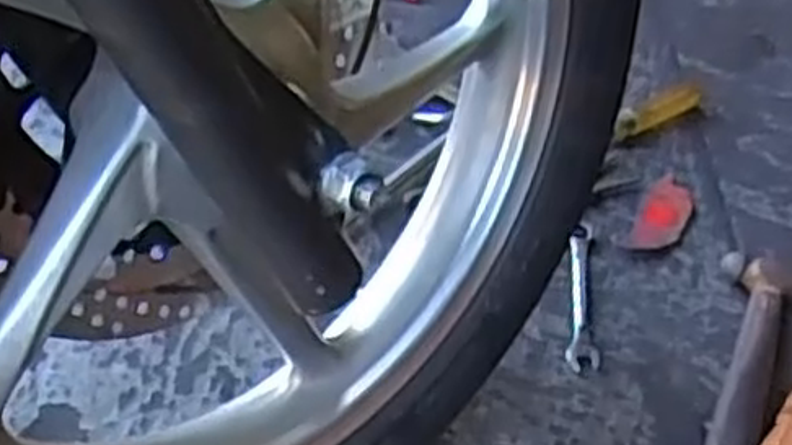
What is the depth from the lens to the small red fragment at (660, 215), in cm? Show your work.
Opposite edges: (672, 177), (641, 254)
Physical span across the view ≈ 5.9 cm
Apparent span = sqrt((672 - 641)^2 + (254 - 177)^2) = 83 px
Focal length ≈ 1110 px
Depth = focal length * physical span / apparent span = 1110 * 5.9 / 83 = 78.9 cm
